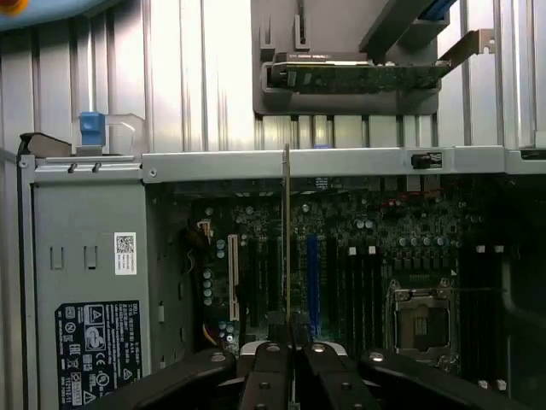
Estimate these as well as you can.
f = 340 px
Determine whether the spot at pixel x=96, y=263 is positioned farther from the camera than the processor socket at x=421, y=320. Return a boolean.
Answer:
false
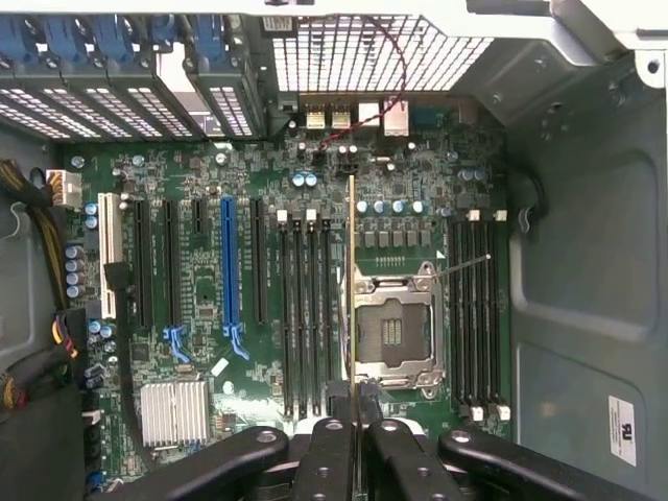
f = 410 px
Determine whether the motherboard at x=158, y=177 is positioned farther from the camera than the spot at pixel x=592, y=135. Return a boolean.
Answer:
true
